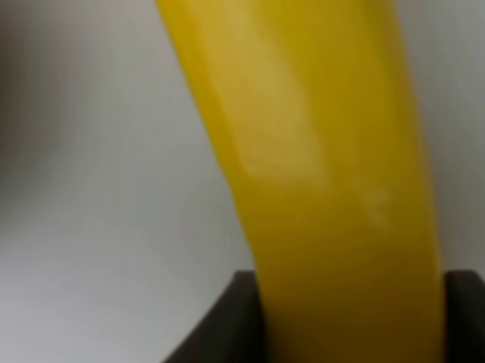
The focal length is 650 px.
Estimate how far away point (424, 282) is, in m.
0.096
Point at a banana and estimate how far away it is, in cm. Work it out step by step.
Position in the image: (307, 125)
Endpoints: (216, 155), (412, 93)
Apparent span = √((412 - 216)² + (155 - 93)²) = 206 px
Actual span ≈ 2.9 cm
Depth = focal length × actual span / apparent span = 650 × 2.9 / 206 = 9.2 cm
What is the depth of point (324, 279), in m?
0.093
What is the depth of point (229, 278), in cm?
13.6
